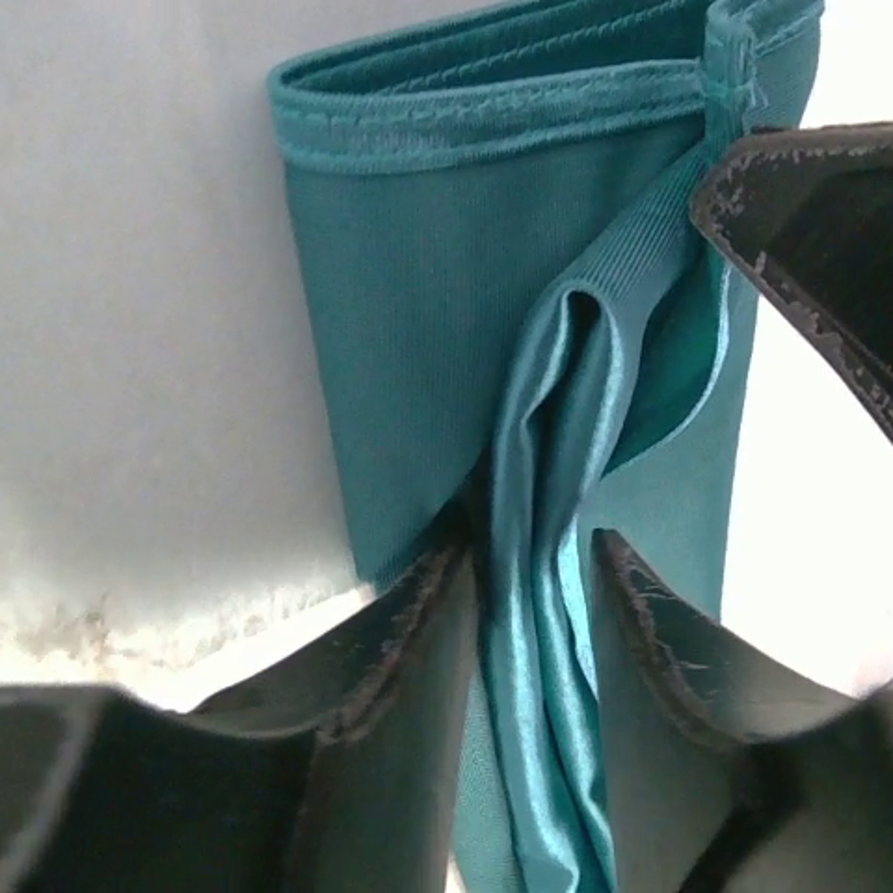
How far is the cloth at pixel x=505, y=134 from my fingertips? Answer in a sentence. It measures 7.4 cm.
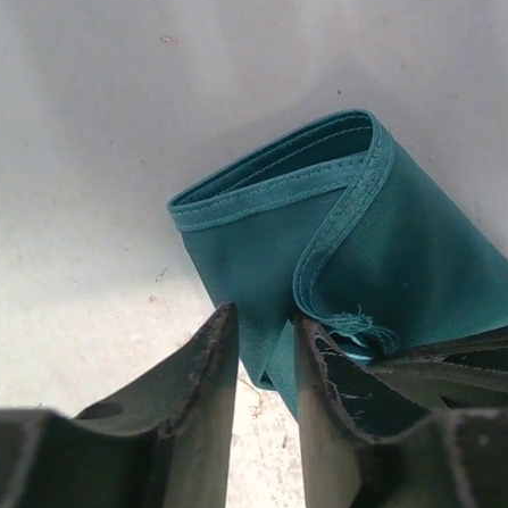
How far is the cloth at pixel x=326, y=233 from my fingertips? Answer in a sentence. It measures 3.5 cm.
